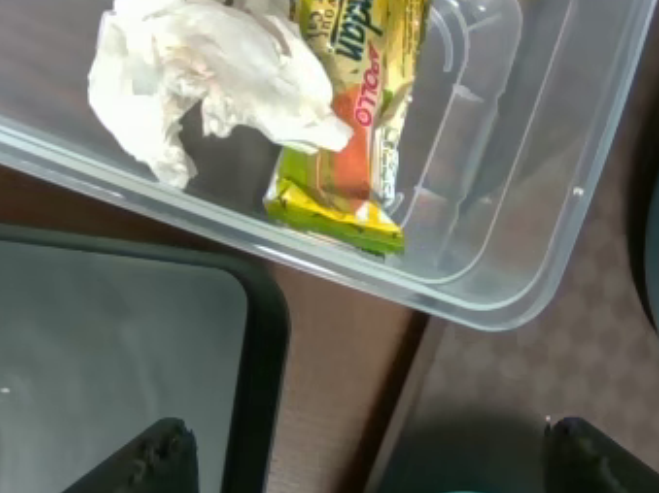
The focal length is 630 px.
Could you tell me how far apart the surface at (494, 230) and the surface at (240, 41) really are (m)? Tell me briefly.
A string stretched from the surface at (494, 230) to the surface at (240, 41) would measure 0.104 m.

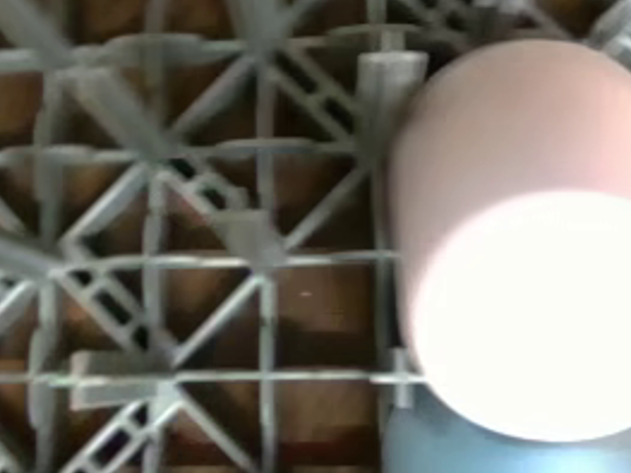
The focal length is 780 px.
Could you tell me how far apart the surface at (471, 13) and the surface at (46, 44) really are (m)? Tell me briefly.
A string stretched from the surface at (471, 13) to the surface at (46, 44) would measure 0.141 m.

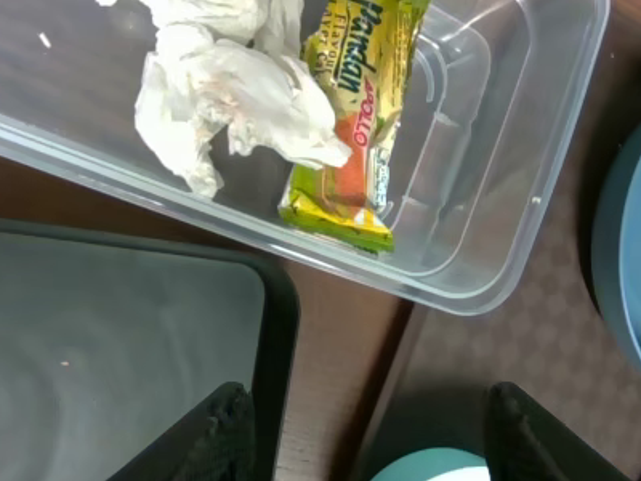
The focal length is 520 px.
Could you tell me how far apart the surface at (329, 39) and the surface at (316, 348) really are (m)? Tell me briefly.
A string stretched from the surface at (329, 39) to the surface at (316, 348) would measure 0.146 m.

